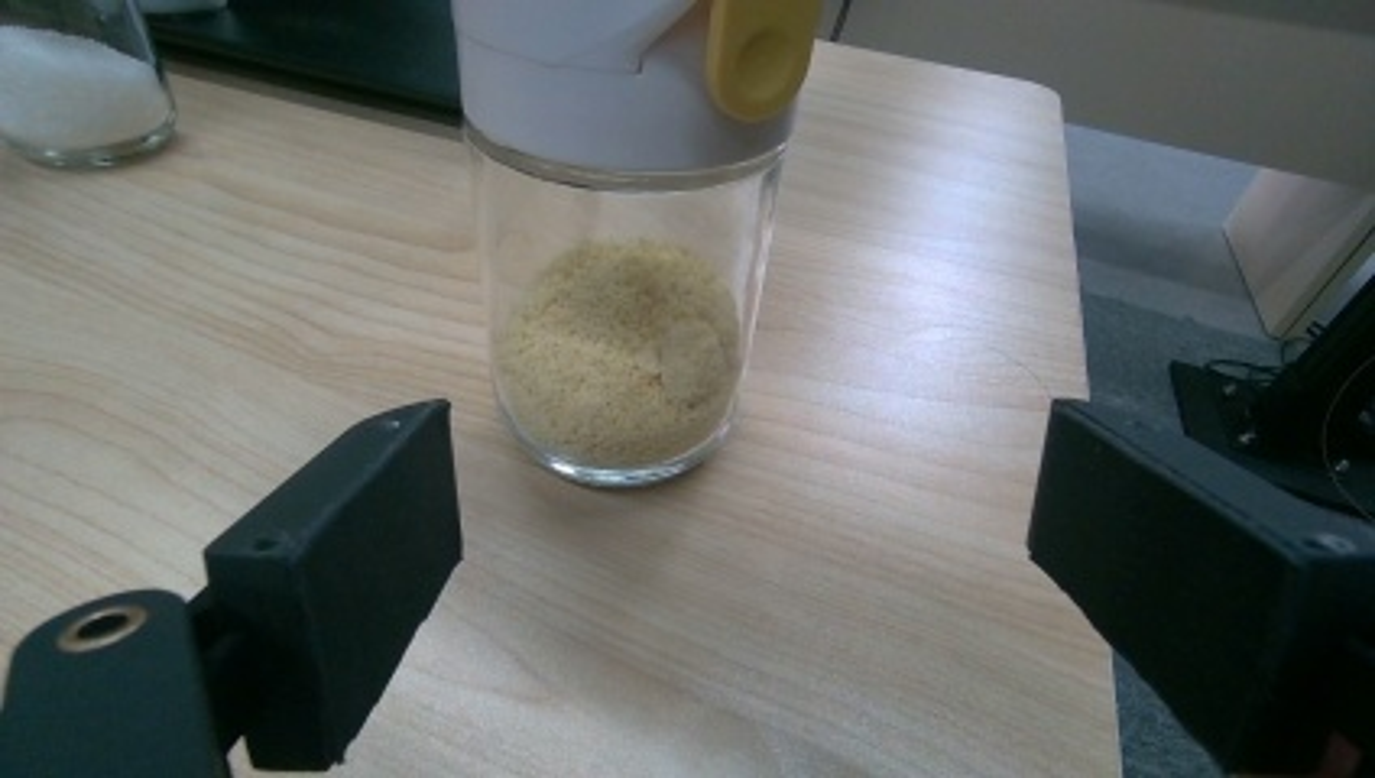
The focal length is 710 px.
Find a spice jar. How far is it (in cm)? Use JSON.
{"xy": [627, 128], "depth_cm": 10.4}
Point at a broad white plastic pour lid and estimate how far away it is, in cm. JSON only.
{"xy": [588, 89], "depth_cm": 10.1}
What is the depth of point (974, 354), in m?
0.222
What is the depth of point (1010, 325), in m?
0.237
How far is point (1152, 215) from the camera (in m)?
1.889
